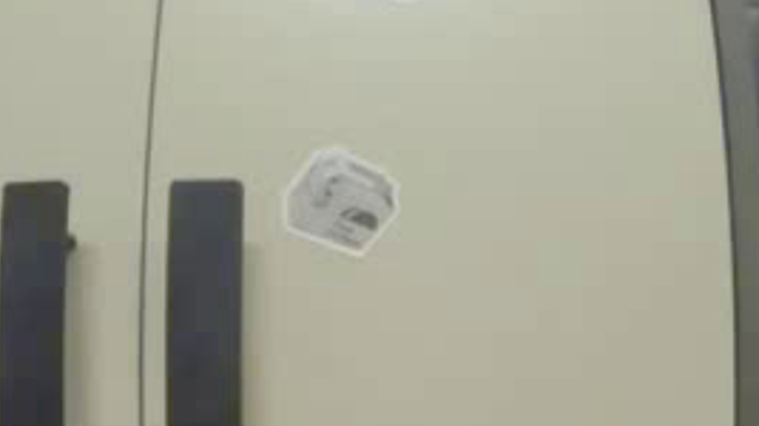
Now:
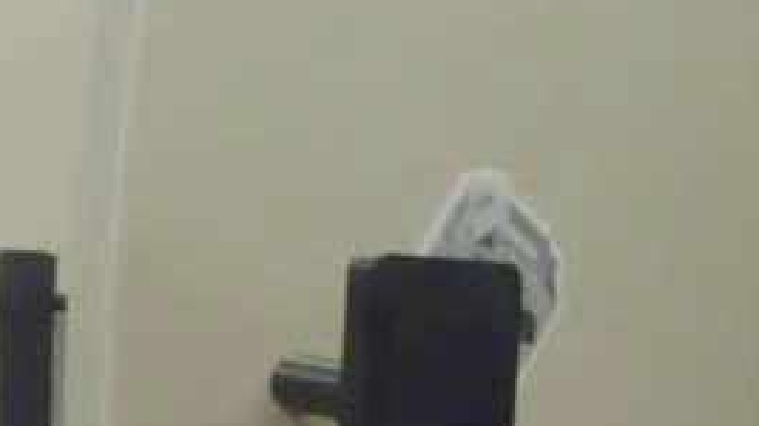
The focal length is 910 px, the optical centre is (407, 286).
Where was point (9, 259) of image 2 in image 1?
[17, 195]
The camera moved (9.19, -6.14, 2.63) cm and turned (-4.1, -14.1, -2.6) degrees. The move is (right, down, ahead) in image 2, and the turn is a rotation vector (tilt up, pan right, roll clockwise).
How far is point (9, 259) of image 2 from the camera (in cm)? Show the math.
In image 1: (17, 195)
Lens distortion: too large to triangulate
Depth by eye: about 34.1 cm
